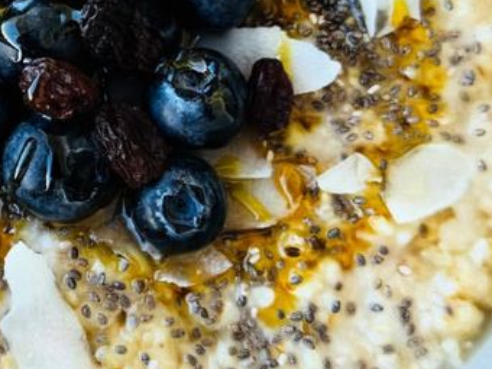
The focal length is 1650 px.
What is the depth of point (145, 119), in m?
0.229
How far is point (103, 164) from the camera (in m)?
0.227
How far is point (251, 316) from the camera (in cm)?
23.4
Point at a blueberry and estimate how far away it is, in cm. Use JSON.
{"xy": [55, 172], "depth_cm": 22.4}
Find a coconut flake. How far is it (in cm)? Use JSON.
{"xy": [45, 330], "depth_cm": 22.8}
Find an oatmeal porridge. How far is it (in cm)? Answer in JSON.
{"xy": [67, 6], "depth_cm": 22.8}
